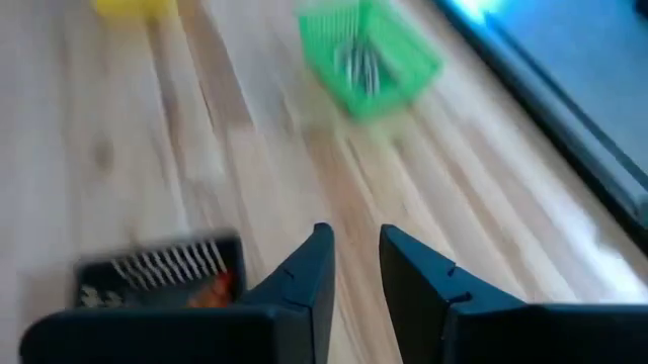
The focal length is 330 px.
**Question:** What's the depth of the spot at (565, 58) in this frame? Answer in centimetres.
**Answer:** 50.3 cm, roughly.

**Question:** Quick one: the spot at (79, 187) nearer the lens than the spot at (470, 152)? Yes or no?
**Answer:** Yes

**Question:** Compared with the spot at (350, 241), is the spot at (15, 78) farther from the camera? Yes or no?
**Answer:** Yes

